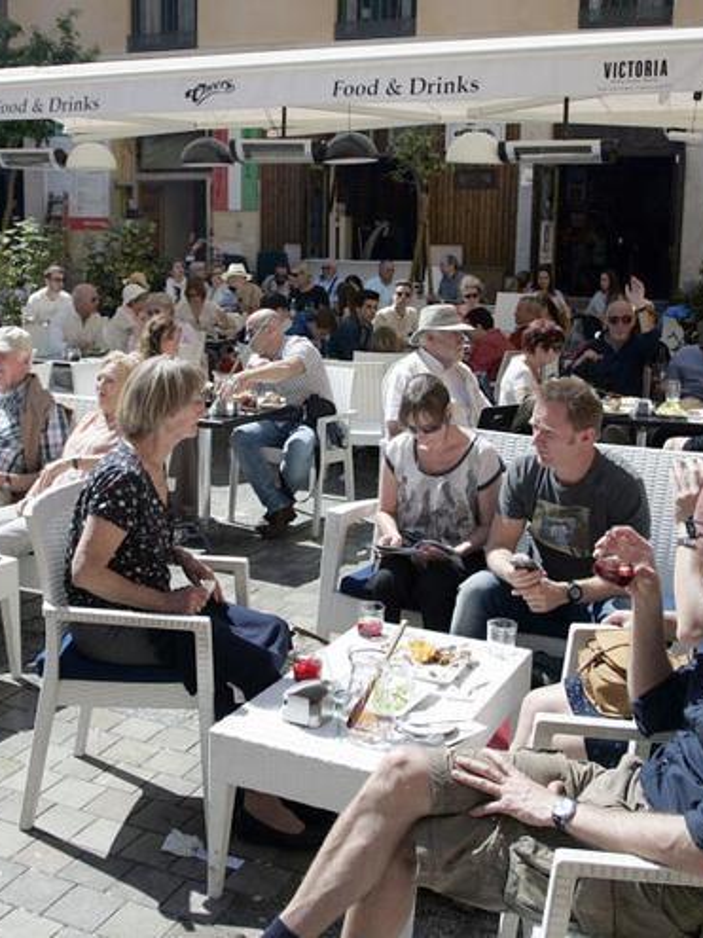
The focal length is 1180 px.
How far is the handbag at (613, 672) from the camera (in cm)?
325.0
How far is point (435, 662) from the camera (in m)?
3.395
